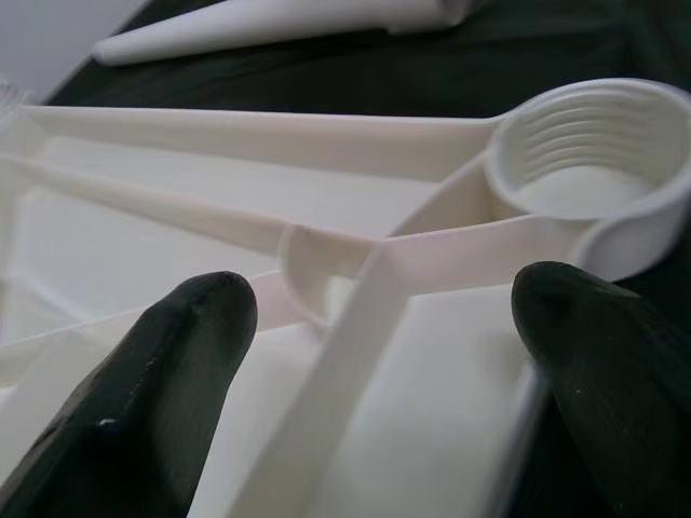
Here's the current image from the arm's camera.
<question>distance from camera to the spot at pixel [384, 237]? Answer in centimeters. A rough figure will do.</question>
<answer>15 centimeters.</answer>
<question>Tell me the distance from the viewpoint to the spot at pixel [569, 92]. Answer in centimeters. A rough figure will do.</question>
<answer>13 centimeters.</answer>
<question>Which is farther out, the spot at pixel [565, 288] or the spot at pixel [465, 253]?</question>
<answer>The spot at pixel [465, 253].</answer>
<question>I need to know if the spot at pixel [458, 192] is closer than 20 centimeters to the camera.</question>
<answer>Yes.</answer>
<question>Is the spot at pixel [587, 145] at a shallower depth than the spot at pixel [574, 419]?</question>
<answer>No.</answer>
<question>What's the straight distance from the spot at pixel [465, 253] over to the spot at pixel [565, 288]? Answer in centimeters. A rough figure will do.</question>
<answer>5 centimeters.</answer>
